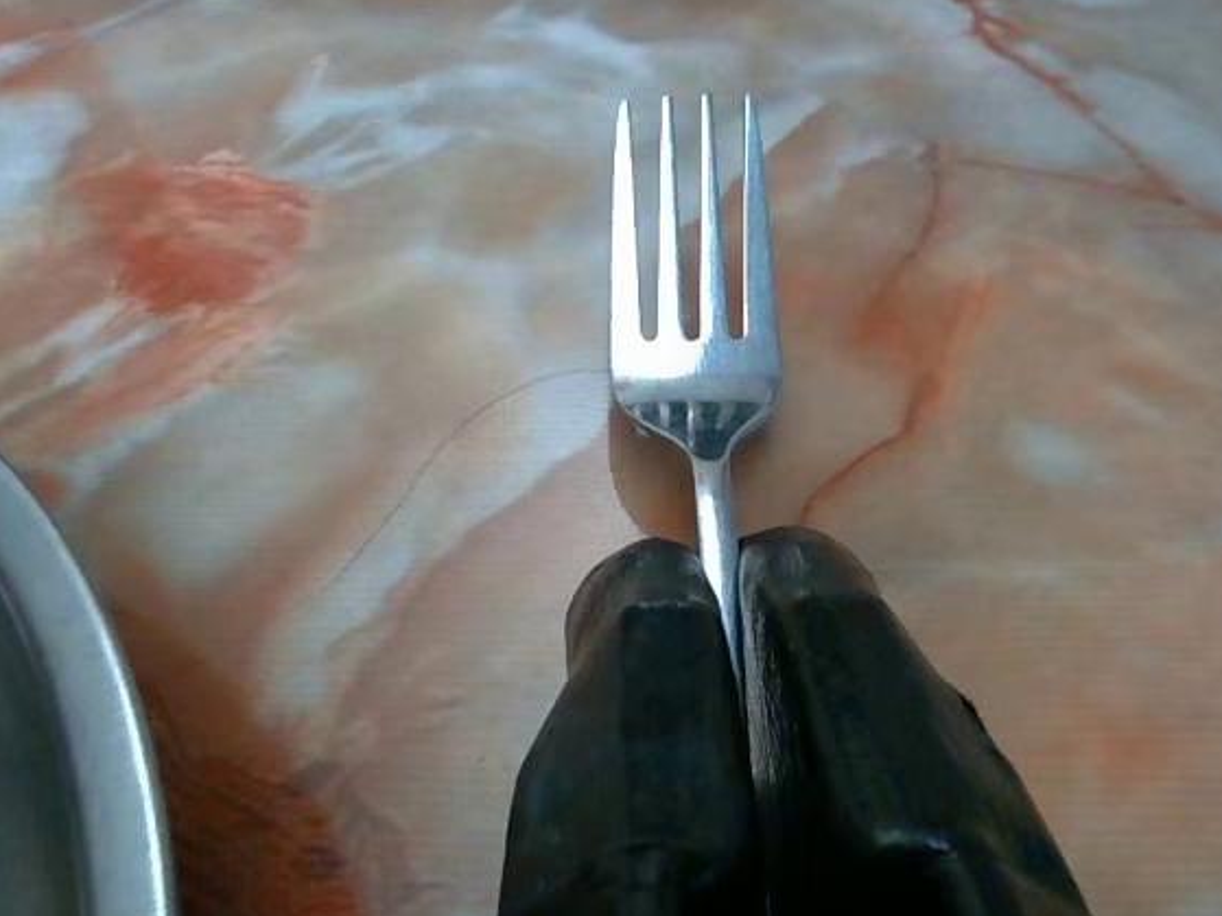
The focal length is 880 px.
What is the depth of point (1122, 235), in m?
0.148
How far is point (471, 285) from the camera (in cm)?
14.5
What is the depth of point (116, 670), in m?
0.074
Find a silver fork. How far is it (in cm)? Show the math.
Pixel: (700, 392)
Endpoints: (613, 385), (779, 385)
Span in the image = 779 - 613 = 166 px
Physical span ≈ 2.5 cm
Distance = focal length × physical span / span in the image = 880 × 2.5 / 166 = 13.3 cm
